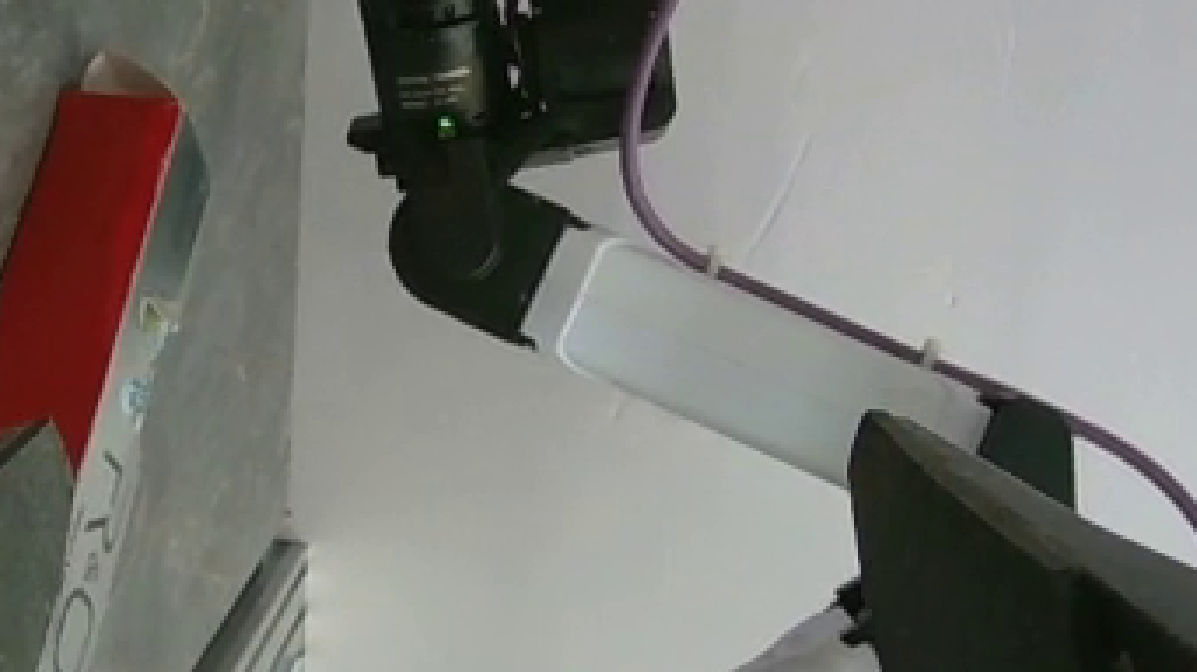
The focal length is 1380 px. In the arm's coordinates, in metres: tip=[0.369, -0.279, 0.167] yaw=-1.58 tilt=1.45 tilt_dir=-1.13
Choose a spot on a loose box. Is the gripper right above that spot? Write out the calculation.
Loose box: pixel (71, 383)
Spot straight below the gripper: left of the image
Offset right in the image ≈ 0.183 m
Offset up in the image ≈ -0.102 m
Image right, in the arm's axes = (cos(yaw), sin(yaw)) = (cos(-1.58), sin(-1.58)) = (-0.009, -1.000)
Image up, in the arm's axes = (-sin(yaw), cos(yaw)) = (1.000, -0.009)
Move = offset right × image right + offset up × image up = 0.183 × (-0.009, -1.000) + (-0.102) × (1.000, -0.009) = (-0.104, -0.182) m
New position = tip + move = (0.369, -0.279) + (-0.104, -0.182) = (0.265, -0.461) m
Distance to move = √((-0.104)² + (-0.182)²) = 0.210 m
Lined up (within 0.02 m)? 0.210 ≥ 0.02, so no
